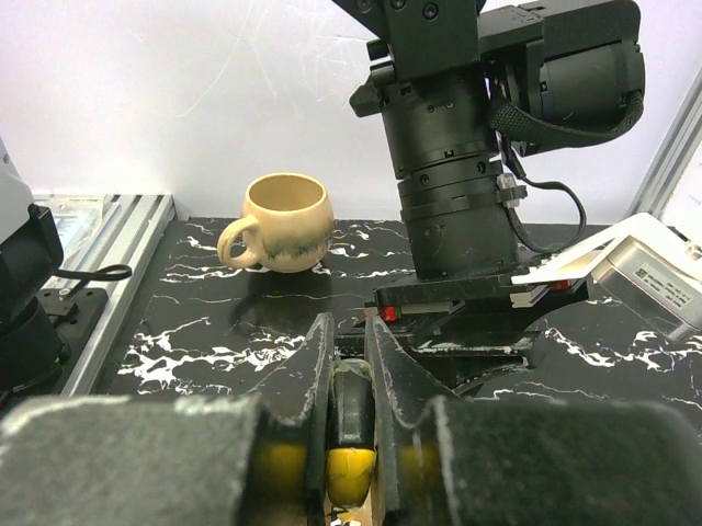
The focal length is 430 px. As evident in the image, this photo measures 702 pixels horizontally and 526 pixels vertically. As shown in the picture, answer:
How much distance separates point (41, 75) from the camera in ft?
1.658

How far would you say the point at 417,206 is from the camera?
0.711 feet

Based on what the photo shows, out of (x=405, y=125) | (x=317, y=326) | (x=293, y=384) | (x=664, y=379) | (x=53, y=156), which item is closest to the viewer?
(x=293, y=384)

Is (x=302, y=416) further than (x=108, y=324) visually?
No

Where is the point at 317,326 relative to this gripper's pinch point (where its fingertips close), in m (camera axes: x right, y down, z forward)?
(-0.010, -0.002, -0.020)

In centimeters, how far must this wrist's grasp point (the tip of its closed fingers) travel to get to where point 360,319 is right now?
28.9

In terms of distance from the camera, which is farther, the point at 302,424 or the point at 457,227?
the point at 457,227

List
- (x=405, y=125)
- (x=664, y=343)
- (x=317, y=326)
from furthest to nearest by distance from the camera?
(x=664, y=343)
(x=405, y=125)
(x=317, y=326)

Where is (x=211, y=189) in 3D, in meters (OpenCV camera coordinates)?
(-0.205, -0.112, 0.611)

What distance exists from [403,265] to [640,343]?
25.8 centimetres

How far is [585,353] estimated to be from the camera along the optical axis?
1.365 ft

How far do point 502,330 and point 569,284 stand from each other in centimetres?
4.5

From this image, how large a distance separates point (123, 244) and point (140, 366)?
0.198 m

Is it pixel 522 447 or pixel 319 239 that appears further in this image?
pixel 319 239

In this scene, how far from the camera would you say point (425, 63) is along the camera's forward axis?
0.620ft

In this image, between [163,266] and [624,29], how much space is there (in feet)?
1.511

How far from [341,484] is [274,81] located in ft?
1.729

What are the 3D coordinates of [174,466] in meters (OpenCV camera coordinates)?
(-0.013, 0.014, 0.031)

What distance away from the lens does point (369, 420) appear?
0.097m

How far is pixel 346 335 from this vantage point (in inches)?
8.67

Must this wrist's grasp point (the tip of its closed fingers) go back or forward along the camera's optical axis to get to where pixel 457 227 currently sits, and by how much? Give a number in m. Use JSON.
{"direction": "forward", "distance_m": 0.060}

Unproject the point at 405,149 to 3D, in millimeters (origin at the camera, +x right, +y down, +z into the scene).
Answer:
(25, -59, 214)

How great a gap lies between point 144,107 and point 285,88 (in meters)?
0.181

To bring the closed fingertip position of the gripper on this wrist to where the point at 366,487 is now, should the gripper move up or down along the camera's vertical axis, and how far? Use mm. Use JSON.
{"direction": "down", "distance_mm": 28}

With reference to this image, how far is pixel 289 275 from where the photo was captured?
48.4 cm

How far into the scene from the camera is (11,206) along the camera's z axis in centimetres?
27.3

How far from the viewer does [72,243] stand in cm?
50.2
